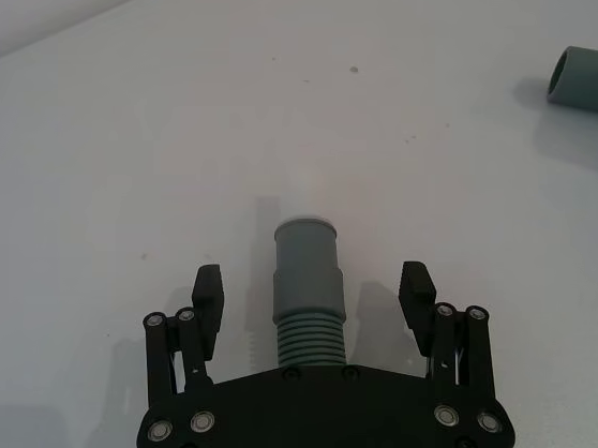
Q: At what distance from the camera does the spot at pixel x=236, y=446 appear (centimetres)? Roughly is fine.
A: approx. 8cm
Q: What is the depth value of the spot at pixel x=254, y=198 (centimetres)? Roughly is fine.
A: approx. 20cm
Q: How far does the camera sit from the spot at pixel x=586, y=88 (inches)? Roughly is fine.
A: approx. 9in
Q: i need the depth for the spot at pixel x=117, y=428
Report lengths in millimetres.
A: approx. 152mm
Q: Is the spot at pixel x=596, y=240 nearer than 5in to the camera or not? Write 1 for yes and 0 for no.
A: 0
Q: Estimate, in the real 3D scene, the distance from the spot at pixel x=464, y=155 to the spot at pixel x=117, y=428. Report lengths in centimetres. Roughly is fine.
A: approx. 20cm
